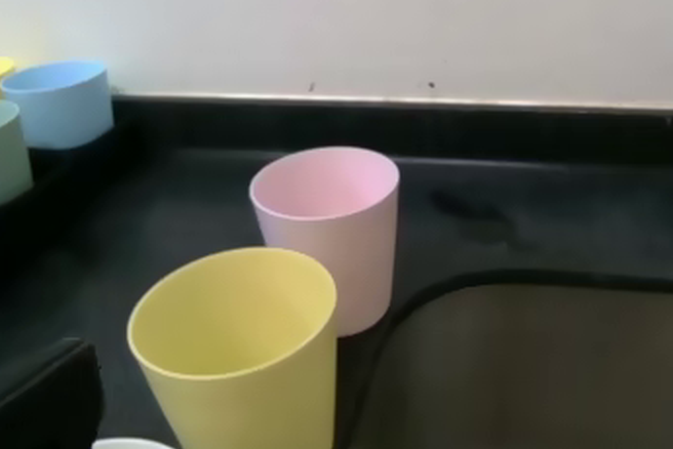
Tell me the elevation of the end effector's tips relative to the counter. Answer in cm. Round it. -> 17 cm.
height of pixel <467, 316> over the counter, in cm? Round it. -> 0 cm.
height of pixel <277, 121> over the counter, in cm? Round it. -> 3 cm.
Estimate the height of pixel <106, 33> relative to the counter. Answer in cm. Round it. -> 10 cm.
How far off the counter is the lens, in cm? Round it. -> 25 cm.
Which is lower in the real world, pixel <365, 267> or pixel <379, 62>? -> Pixel <365, 267>.
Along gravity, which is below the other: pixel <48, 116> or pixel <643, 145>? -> Pixel <643, 145>.
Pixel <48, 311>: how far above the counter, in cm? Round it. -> 0 cm.
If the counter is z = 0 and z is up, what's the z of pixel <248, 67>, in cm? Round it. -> 7 cm.
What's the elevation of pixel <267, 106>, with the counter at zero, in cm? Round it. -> 5 cm.
